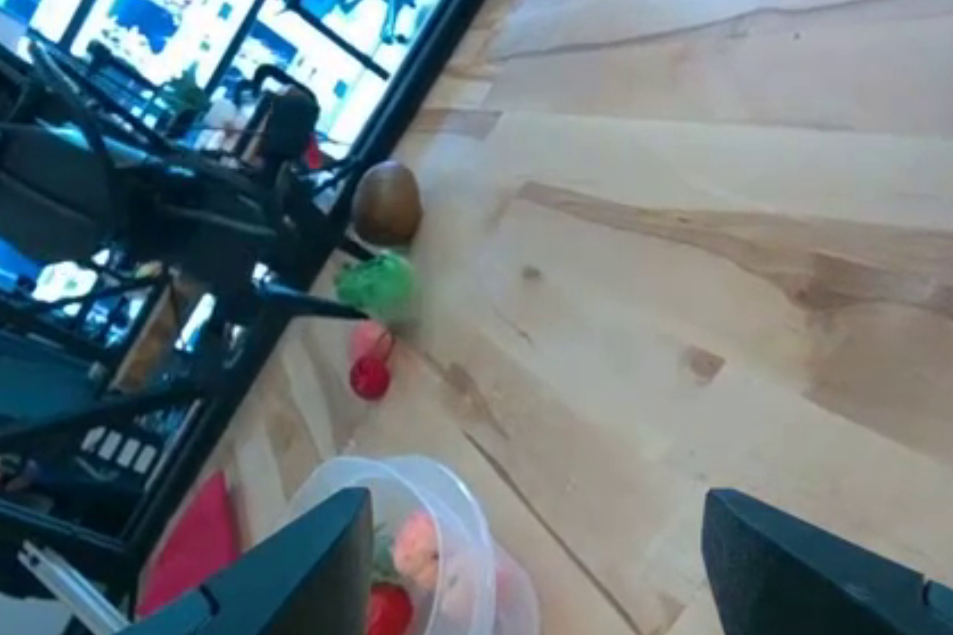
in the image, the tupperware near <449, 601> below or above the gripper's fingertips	below
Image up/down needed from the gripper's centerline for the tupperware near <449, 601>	down
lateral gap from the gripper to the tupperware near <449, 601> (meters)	left 0.023
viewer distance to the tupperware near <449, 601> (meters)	0.230
